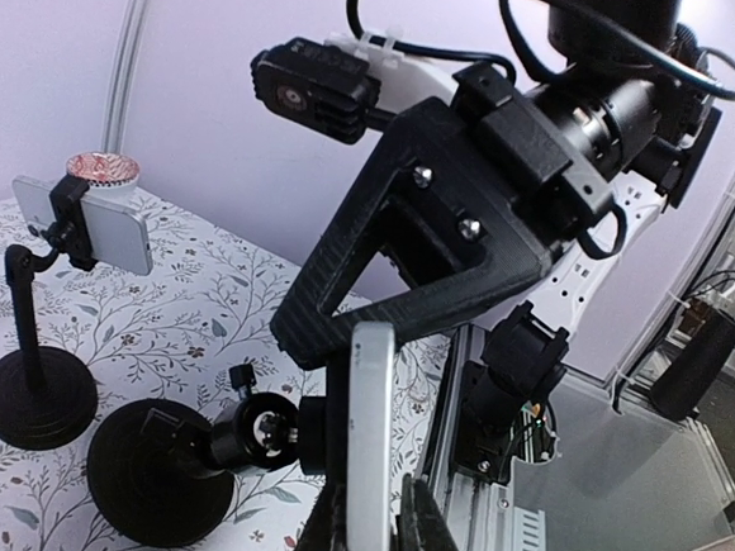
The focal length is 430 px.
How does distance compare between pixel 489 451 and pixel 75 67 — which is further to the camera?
pixel 75 67

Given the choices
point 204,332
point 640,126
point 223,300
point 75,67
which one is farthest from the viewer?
point 75,67

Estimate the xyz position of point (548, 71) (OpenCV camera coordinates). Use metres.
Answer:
(0.075, -0.085, 0.155)

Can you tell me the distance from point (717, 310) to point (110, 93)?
1.176m

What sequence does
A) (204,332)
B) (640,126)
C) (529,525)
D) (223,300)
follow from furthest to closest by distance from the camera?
(223,300) → (204,332) → (529,525) → (640,126)

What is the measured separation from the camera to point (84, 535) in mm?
222

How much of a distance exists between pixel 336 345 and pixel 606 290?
61.1 centimetres

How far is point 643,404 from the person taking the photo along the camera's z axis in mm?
642

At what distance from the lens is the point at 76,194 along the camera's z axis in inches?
10.87

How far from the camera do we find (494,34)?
50.8 centimetres

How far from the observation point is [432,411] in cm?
47.7

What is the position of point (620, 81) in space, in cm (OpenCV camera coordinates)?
(11.1, -8.5, 15.4)

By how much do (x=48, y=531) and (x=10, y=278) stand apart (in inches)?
7.11

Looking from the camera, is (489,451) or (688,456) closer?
(489,451)

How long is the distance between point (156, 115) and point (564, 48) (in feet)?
2.429

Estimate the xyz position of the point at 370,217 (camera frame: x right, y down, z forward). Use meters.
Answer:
(0.001, -0.017, 0.123)

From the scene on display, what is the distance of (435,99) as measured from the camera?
127mm

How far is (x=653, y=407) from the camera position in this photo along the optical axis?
64.3cm

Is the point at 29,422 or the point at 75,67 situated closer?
the point at 29,422

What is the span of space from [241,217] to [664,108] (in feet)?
2.159

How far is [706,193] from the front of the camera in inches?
19.47

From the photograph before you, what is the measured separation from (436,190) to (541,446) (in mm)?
462

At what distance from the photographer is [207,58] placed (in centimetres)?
62.5
